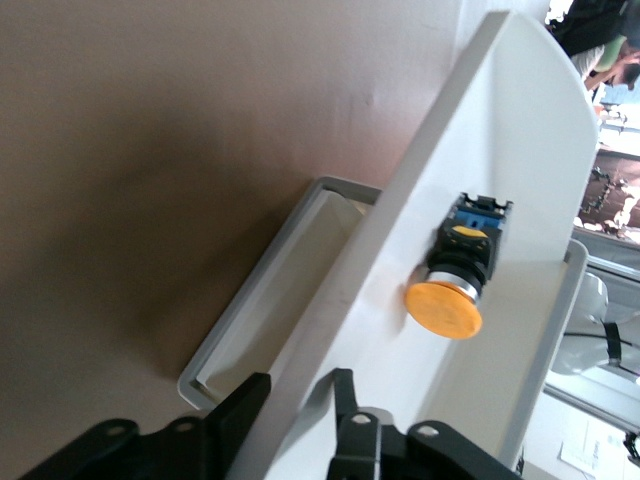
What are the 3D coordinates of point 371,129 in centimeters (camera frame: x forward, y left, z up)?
(53.8, -6.7, 15.9)

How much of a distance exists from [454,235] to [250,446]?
150 millimetres

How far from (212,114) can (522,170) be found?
0.251 metres

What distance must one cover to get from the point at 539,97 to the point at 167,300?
0.329m

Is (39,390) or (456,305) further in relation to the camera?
(39,390)

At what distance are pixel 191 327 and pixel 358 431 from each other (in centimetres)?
30.4

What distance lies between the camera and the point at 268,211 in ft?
1.371

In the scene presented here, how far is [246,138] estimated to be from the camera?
35.7cm

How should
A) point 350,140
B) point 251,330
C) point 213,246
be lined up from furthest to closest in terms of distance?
point 350,140 → point 251,330 → point 213,246

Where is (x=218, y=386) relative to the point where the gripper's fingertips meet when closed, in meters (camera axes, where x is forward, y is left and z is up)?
(0.228, 0.096, -0.082)

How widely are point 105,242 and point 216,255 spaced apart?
11.1cm

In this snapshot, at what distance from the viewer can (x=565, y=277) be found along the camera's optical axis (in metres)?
0.346

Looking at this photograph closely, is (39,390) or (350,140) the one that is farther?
(350,140)

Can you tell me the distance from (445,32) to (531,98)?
1.539 ft

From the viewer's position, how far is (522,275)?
0.367 meters

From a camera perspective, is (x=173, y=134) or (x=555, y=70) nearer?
(x=555, y=70)

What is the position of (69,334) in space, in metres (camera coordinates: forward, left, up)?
(0.280, 0.185, -0.066)

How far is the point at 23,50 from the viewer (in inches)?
8.11

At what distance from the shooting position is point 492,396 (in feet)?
1.034

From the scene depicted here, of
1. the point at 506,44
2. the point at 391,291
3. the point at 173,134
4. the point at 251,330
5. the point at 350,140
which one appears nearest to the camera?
the point at 391,291

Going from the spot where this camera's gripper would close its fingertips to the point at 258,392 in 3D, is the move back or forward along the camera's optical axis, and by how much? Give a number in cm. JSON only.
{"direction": "back", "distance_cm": 1.9}

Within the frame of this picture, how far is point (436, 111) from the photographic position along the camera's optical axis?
0.657 feet

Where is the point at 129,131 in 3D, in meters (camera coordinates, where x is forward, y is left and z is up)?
(0.267, 0.134, 0.078)

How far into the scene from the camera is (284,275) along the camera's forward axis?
1.401 ft

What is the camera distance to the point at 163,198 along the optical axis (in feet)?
1.006

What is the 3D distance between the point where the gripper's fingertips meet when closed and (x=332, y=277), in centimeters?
5.0

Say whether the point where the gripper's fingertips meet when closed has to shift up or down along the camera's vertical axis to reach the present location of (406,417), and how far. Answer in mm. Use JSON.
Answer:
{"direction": "down", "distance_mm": 72}
